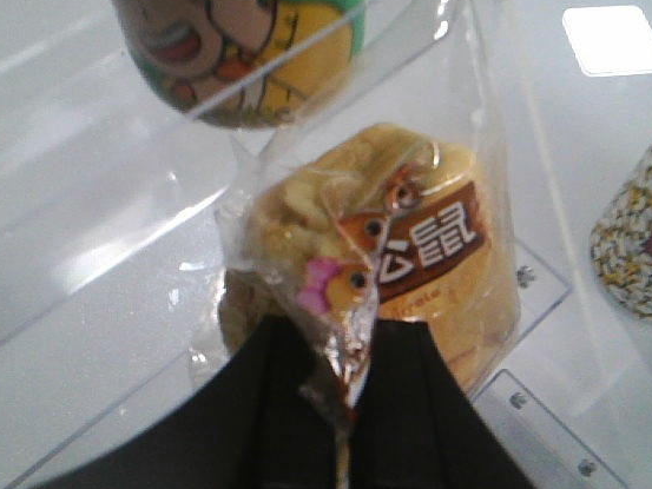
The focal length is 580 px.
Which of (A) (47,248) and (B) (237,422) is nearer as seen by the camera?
(B) (237,422)

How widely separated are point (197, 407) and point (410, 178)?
0.212 ft

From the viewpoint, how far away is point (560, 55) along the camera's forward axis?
17.95 inches

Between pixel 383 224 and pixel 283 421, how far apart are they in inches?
1.83

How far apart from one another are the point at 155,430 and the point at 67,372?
0.903 ft

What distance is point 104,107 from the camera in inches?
16.51

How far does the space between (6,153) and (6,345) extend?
0.458 feet

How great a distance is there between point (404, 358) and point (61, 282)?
301mm

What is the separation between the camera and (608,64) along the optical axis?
0.452 m

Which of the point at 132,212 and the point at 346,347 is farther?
the point at 132,212

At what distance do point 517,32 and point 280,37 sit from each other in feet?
1.289

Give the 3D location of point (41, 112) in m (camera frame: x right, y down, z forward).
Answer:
(-0.200, -0.093, 0.416)

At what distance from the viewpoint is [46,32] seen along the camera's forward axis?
45.5cm

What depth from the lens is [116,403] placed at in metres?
0.317

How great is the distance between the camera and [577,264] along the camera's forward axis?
1.203 feet

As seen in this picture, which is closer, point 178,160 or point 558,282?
point 558,282

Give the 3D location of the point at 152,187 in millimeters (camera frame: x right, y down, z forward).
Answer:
(-114, -37, 385)

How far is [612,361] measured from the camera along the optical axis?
0.337 meters

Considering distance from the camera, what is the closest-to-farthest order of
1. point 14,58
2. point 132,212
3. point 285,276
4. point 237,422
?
point 237,422
point 285,276
point 132,212
point 14,58

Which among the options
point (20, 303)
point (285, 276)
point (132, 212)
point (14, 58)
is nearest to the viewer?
point (285, 276)

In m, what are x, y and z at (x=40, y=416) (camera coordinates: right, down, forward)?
(-0.149, 0.090, 0.313)

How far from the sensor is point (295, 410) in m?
0.088

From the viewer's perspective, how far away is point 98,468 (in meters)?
0.072
